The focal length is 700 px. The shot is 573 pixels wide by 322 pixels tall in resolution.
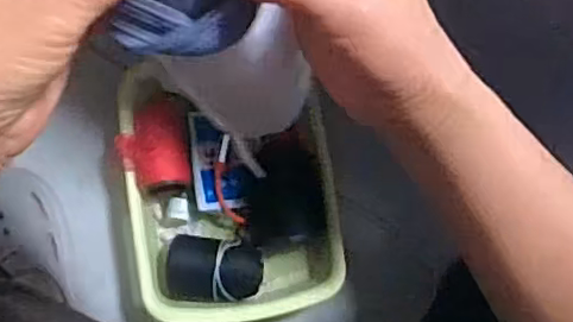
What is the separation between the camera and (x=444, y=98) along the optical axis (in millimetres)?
278

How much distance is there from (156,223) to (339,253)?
0.695 feet

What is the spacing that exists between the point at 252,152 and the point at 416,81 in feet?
1.72

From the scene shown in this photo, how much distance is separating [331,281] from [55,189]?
0.33 metres

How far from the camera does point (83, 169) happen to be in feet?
2.67

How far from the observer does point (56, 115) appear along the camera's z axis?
0.80 metres

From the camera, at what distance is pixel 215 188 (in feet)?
2.53

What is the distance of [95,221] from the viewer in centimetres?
81.7

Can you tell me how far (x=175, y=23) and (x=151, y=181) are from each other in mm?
482

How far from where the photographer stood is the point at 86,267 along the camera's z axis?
0.80m

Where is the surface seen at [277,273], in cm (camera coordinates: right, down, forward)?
(-1.0, 12.8, 79.9)

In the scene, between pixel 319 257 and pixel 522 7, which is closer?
pixel 522 7

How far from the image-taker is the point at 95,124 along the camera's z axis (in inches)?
32.44

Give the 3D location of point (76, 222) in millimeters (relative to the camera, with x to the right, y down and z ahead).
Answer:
(-242, 71, 803)

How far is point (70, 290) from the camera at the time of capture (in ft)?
2.54

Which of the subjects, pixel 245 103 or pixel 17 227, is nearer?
pixel 245 103

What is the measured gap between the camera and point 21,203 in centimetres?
75.3

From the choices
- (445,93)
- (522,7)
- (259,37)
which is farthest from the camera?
(522,7)

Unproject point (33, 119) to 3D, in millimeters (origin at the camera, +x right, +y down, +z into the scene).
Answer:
(-105, -17, 287)

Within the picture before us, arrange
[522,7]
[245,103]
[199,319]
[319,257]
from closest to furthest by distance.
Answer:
[245,103] → [522,7] → [199,319] → [319,257]

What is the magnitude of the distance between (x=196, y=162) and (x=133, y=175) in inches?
2.70

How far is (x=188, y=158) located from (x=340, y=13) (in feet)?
1.70

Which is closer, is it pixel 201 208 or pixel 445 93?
pixel 445 93
